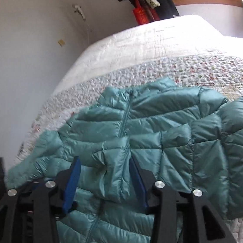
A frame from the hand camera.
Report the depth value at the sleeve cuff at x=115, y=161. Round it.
Approximately 22 cm.
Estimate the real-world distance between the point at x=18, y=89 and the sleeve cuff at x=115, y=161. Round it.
Approximately 125 cm.
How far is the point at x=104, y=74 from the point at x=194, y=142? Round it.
Approximately 44 cm.
